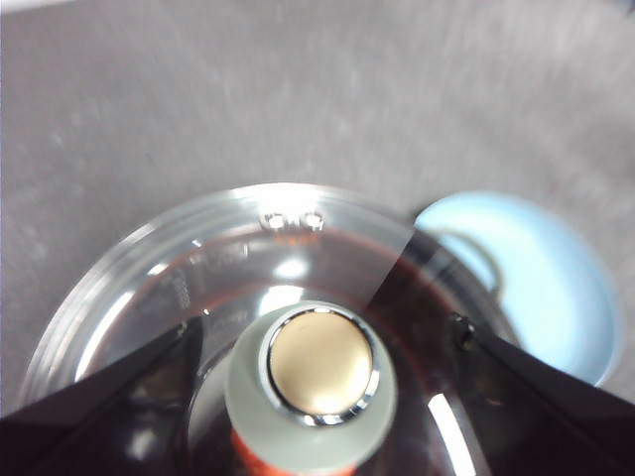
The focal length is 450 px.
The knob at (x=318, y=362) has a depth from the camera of 0.169 meters.
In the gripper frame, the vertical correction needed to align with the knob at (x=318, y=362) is 0.032 meters down.
